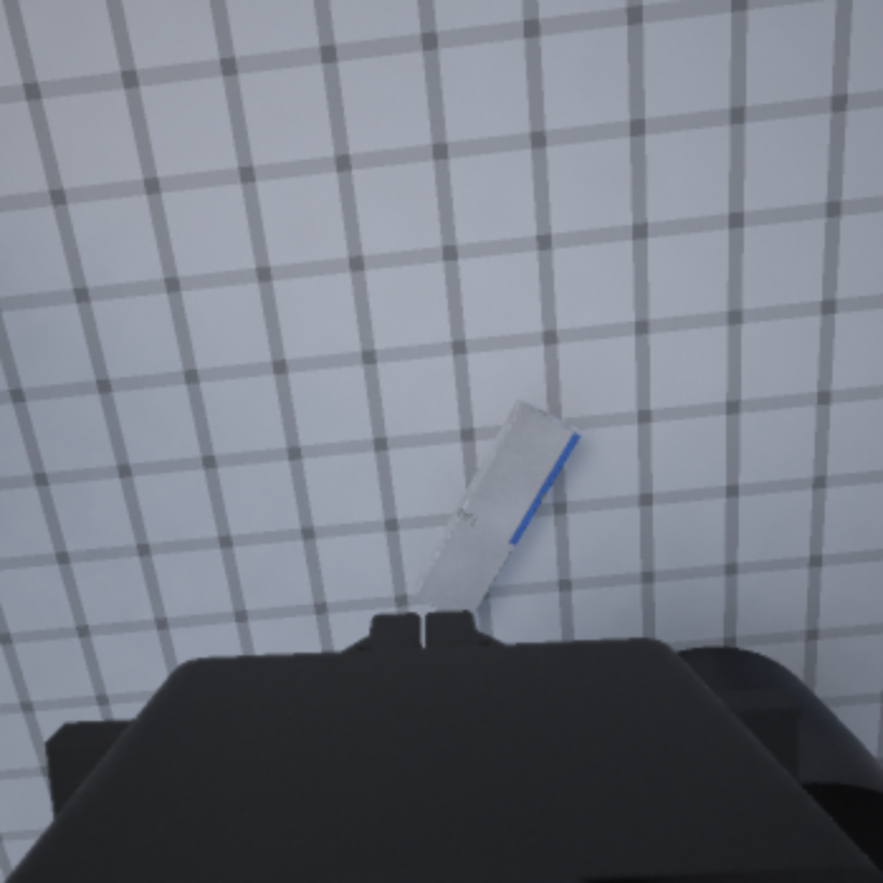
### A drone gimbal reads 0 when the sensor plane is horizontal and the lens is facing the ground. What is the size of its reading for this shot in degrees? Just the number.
15

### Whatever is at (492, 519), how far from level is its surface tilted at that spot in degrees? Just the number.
0

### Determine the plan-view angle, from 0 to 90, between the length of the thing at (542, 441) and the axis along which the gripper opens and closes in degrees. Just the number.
61

